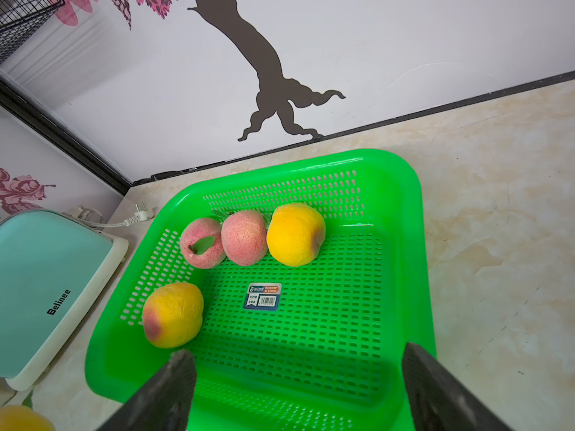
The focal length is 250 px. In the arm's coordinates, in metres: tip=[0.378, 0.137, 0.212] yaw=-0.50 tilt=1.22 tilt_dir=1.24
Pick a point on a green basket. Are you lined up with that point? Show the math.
Green basket: at (420, 274)
Spot straight below the gripper: (387, 418)
Error right in the picture ≈ 0.056 m
Error up in the picture ≈ 0.074 m
Picture right, in the arm's axes = (cos(yaw), sin(yaw)) = (cos(-0.50), sin(-0.50)) = (0.878, -0.479)
Picture up, in the arm's axes = (-sin(yaw), cos(yaw)) = (0.479, 0.878)
Move = error right · picture right + error up · picture up = 0.056 · (0.878, -0.479) + 0.074 · (0.479, 0.878) = (0.085, 0.038) m
Goal = tip + move = (0.378, 0.137) + (0.085, 0.038) = (0.463, 0.175) m
Distance to move = √(0.085² + 0.038²) = 0.093 m
Lined up (within 0.02 m)? 0.093 ≥ 0.02, so no
